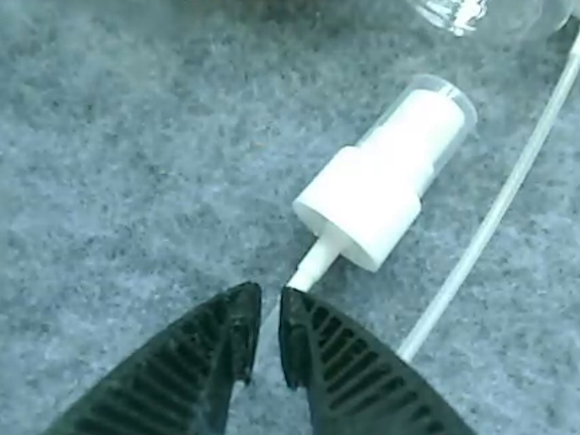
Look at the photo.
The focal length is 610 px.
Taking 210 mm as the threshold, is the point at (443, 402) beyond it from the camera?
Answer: no
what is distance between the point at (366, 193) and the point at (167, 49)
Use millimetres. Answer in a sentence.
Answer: Measured in 3D, the distance from the point at (366, 193) to the point at (167, 49) is 60 mm.
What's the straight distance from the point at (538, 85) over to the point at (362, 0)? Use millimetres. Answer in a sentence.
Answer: The estimated distance from the point at (362, 0) to the point at (538, 85) is 48 mm.
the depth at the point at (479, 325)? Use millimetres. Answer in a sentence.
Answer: The distance between the lens and the point at (479, 325) is 138 mm.
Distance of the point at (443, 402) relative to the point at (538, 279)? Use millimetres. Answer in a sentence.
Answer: The direct distance between the point at (538, 279) and the point at (443, 402) works out to 60 mm.
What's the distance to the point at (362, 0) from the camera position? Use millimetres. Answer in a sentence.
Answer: From the viewpoint of this photo, the point at (362, 0) is 145 mm away.
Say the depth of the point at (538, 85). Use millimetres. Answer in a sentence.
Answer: The camera sees the point at (538, 85) at a depth of 145 mm.
